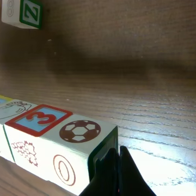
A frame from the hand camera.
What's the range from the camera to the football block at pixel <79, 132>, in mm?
It's about 98 mm away.
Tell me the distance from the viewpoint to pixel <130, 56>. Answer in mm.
It's about 169 mm away.
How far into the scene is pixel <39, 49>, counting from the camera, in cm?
Around 22.7 cm.
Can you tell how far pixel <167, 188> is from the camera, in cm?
Its depth is about 16.1 cm.
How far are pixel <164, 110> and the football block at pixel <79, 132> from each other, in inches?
I'd say 3.7 in.
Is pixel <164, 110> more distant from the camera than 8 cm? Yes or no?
yes
